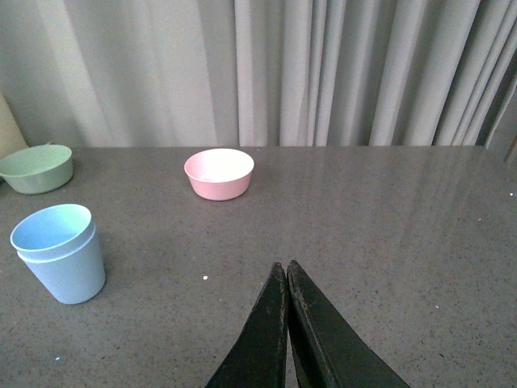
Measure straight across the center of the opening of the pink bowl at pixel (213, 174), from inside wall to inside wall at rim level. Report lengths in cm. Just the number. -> 11.5
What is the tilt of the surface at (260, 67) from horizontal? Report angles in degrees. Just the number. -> 87
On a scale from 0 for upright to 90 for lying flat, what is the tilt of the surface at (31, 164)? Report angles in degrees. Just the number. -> 57
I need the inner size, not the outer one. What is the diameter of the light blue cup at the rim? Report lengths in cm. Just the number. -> 6.9
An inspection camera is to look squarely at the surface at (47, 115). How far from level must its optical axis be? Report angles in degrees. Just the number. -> 5
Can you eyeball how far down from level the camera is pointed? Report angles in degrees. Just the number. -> 33
